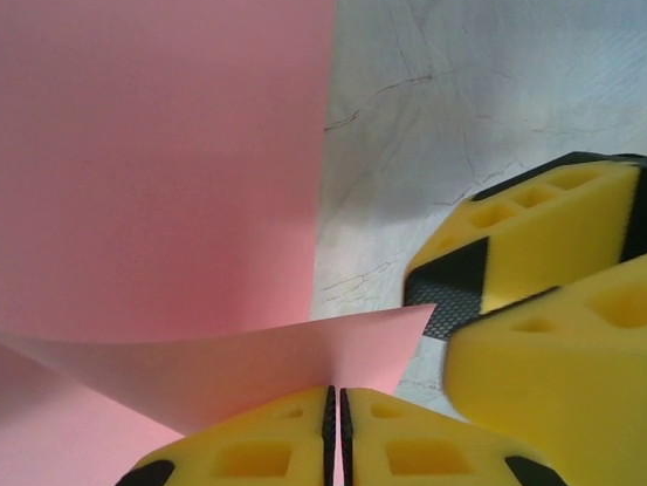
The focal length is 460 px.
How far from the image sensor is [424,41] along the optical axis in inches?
5.48

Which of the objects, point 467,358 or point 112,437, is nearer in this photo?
point 467,358

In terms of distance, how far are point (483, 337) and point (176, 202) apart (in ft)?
0.220

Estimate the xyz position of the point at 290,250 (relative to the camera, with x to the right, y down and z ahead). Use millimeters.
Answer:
(-9, 2, 126)

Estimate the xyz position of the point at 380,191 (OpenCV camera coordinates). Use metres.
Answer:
(0.018, -0.016, 0.146)

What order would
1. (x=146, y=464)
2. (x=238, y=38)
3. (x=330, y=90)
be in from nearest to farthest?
(x=146, y=464)
(x=238, y=38)
(x=330, y=90)

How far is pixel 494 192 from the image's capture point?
126 millimetres

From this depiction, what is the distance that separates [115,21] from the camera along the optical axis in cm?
8.1

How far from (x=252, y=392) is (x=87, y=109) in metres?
0.067

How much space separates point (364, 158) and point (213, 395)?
77mm

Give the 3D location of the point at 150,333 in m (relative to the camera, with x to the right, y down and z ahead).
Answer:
(-0.039, 0.020, 0.103)

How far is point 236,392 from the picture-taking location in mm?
103

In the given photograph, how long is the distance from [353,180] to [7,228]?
8.6 centimetres

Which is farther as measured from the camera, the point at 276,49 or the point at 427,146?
the point at 427,146

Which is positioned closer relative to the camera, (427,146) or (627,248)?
(627,248)

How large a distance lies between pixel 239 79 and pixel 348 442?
76mm

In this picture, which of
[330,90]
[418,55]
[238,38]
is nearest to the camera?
[238,38]

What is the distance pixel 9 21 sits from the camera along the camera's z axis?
0.232ft

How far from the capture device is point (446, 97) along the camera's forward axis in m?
0.156

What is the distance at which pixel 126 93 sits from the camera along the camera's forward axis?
0.280 ft

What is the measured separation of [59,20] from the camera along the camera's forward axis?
7.5 centimetres

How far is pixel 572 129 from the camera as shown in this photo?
0.812 ft

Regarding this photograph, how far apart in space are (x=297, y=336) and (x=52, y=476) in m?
0.058
